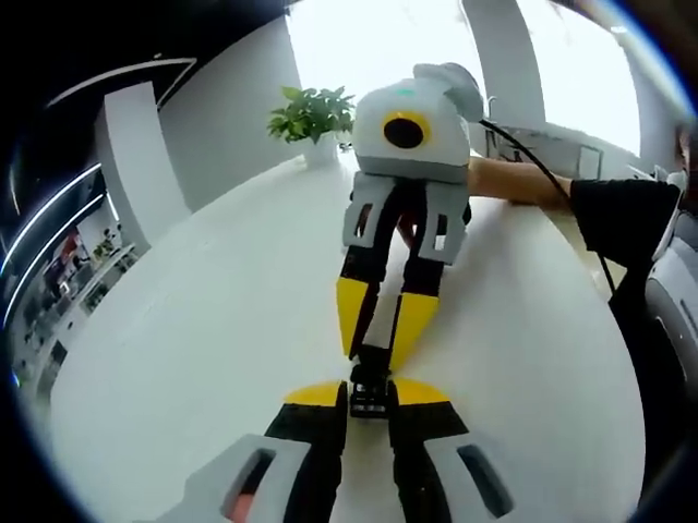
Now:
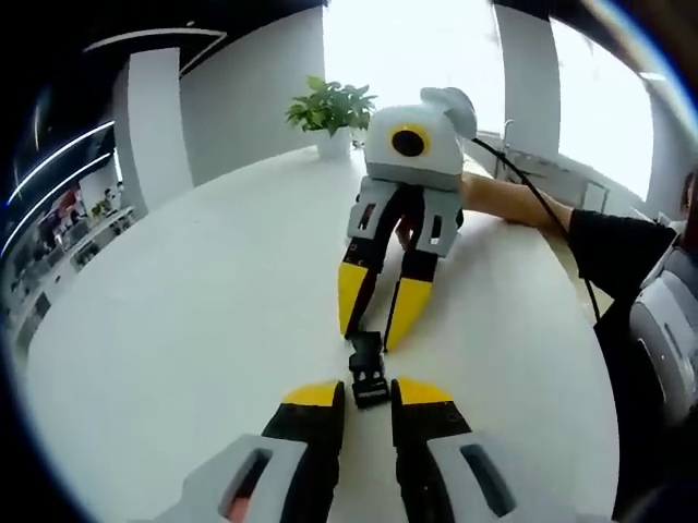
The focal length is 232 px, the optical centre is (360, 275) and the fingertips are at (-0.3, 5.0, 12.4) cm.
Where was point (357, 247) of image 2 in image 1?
[355, 258]
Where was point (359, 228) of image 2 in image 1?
[356, 234]
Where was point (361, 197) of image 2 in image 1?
[356, 196]
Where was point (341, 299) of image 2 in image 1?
[342, 321]
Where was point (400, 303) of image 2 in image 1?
[402, 322]
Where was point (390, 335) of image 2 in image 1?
[394, 354]
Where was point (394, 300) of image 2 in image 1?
[396, 319]
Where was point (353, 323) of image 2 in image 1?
[356, 344]
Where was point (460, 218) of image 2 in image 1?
[468, 215]
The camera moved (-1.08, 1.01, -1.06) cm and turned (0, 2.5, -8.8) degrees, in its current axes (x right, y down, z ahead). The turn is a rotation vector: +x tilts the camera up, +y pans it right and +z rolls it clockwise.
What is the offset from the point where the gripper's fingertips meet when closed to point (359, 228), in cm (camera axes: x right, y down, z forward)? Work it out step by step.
Match in image 1: (356, 234)
Lens distortion: small
Without the rotation = (356, 234) rotated by (0, -2.5, 8.8) degrees = (352, 233)
Parallax in x = 352 - 359 = -7 px, too small to triangulate
Depth by eye ~ 16.9 cm
Right of the camera = (x - centre x) * depth / focal length = (359 - 360) * 16.9 / 232 = -0.1 cm
Down from the camera = (y - centre y) * depth / focal length = (228 - 275) * 16.9 / 232 = -3.4 cm
From the fingertips = (right, down, depth) - fingertips = (-0.1, -3.4, 16.9) - (-0.3, 5.0, 12.4) = (0.2, -8.4, 4.5) cm
Between the fingers? no
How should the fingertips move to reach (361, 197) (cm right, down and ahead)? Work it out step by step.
Match in image 1: (356, 196)
Lens distortion: small
Without the rotation = (356, 196) rotated by (0, -2.5, 8.8) degrees = (358, 195)
Parallax in x = 358 - 361 = -3 px, too small to triangulate
Depth by eye ~ 17.7 cm
Right of the camera ~ 0.1 cm
Down from the camera ~ -6.2 cm
From the fingertips = (right, down, depth) - fingertips = (0.1, -6.2, 17.7) - (-0.3, 5.0, 12.4) = (0.4, -11.2, 5.3) cm
Between the fingers? no
